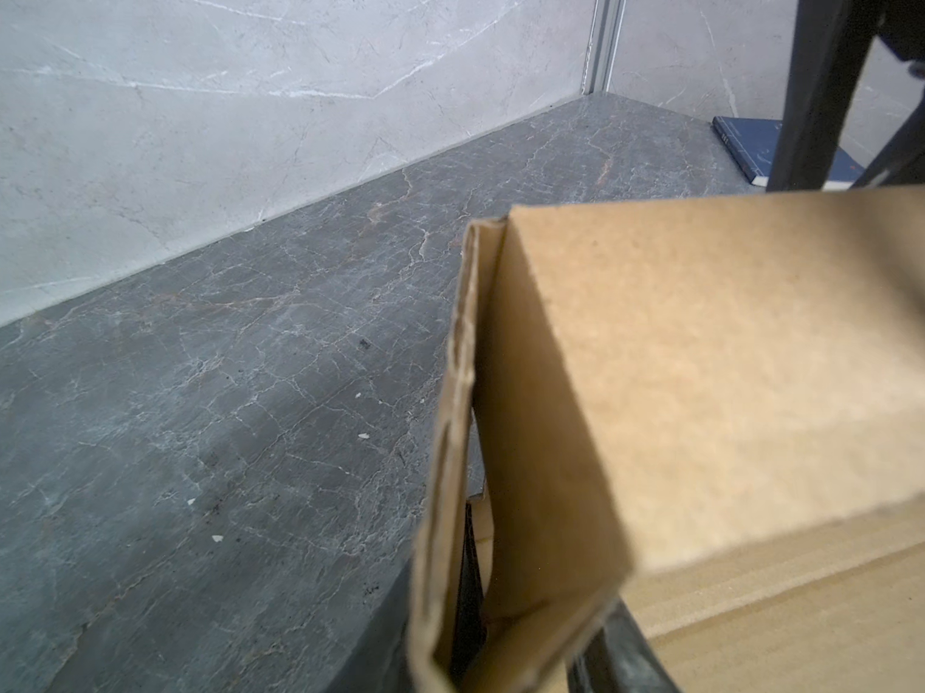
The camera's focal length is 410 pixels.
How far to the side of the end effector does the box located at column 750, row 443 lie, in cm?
Right by 3.1 cm
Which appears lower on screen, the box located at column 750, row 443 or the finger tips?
The finger tips
